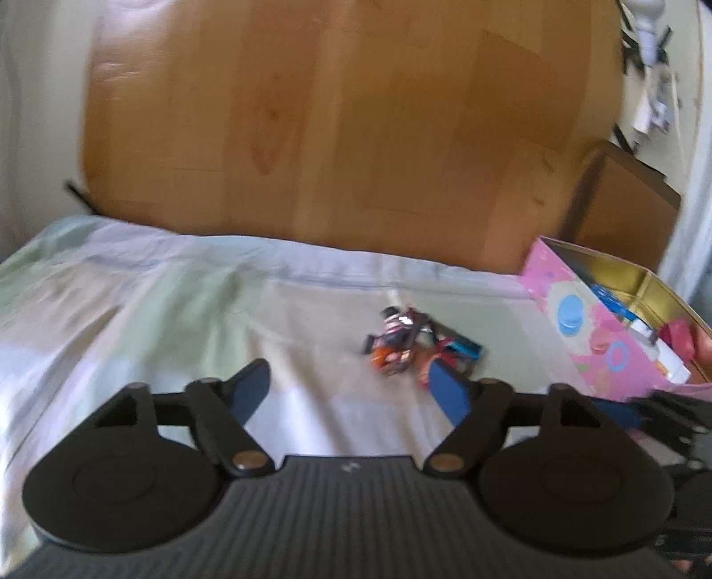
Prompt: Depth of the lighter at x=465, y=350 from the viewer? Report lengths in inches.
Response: 10.9

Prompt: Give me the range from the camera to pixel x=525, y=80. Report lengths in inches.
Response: 12.4

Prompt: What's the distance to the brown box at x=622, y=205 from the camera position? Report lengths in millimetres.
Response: 403

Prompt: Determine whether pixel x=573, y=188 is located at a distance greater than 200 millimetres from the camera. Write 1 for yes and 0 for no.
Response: 1

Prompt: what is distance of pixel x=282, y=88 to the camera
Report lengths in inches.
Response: 12.5

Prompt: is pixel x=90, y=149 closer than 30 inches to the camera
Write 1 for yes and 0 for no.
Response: 1

